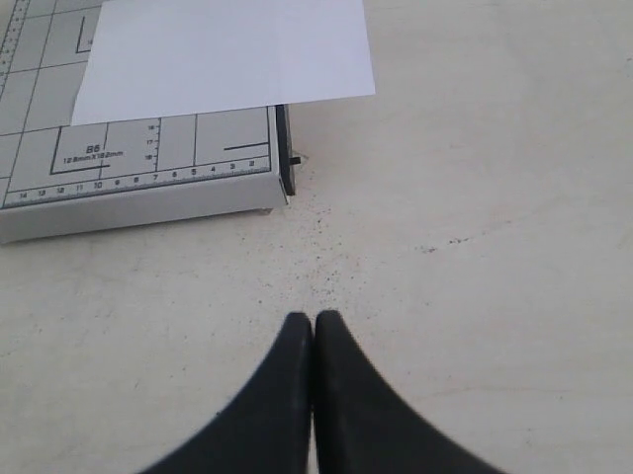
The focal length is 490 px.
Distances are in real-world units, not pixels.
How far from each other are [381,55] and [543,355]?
0.201 m

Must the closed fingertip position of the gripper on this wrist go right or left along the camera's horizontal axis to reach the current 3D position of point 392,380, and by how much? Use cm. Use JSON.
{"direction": "right", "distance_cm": 3.5}

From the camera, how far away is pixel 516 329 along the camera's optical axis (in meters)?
0.225

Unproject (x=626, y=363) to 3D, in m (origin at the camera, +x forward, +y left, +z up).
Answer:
(0.212, -0.135, -0.063)

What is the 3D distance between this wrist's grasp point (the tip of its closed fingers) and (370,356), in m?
0.115

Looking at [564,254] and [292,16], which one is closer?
[564,254]

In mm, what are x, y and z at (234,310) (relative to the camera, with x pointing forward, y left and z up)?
(247, 41, -47)

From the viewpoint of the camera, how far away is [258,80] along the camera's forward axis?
10.72 inches

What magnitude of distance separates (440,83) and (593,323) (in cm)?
15.9

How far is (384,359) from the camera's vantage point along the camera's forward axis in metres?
0.226

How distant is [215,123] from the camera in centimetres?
26.0

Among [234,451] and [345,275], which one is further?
[345,275]

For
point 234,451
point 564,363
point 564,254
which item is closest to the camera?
point 234,451

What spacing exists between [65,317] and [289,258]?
12.0cm

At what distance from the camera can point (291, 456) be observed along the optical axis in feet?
0.204

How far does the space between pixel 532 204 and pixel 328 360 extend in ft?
0.651

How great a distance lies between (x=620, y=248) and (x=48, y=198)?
28.2cm

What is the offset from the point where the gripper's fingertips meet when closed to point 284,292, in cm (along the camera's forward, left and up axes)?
(12.7, 1.5, -0.6)

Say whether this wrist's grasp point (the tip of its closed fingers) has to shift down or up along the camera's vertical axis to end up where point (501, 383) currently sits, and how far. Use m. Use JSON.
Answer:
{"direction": "down", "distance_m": 0.041}

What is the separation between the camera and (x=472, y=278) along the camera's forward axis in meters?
0.239

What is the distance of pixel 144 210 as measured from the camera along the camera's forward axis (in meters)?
0.257

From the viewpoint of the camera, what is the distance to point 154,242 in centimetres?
27.1

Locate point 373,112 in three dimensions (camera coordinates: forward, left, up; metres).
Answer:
(0.295, -0.035, 0.064)

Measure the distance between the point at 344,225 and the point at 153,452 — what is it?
140 mm

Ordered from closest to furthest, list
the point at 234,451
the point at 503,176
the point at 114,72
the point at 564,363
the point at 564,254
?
the point at 234,451 → the point at 564,363 → the point at 564,254 → the point at 503,176 → the point at 114,72

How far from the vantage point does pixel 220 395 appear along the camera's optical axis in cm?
22.8

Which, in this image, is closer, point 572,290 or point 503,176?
point 572,290
